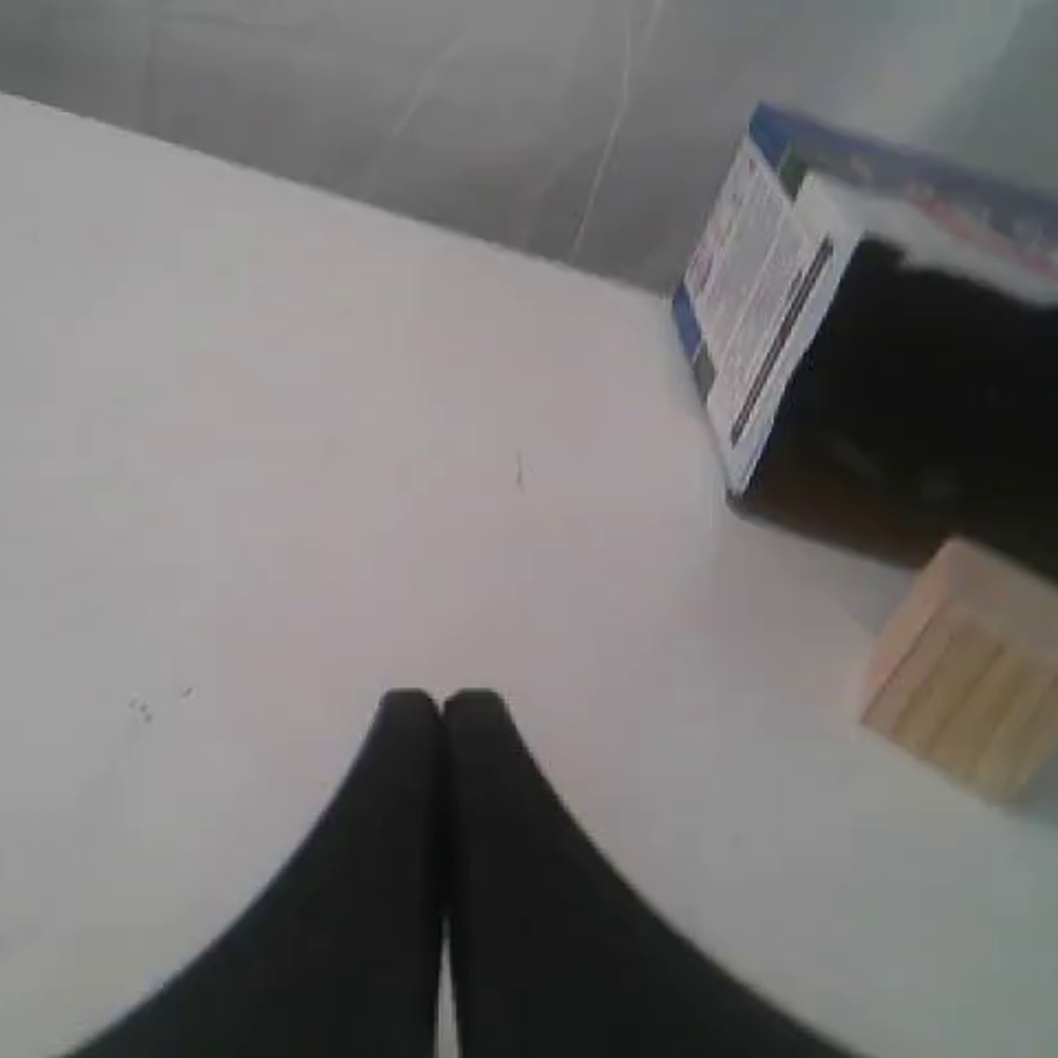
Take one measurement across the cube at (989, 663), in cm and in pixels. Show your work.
True size ≈ 9.0 cm
Edge pixels: (928, 763), (1042, 578)
Size in pixels = sqrt((1042 - 928)^2 + (763 - 578)^2) = 217 px
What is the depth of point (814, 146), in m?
0.591
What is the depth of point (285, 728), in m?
0.334
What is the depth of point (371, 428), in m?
0.505
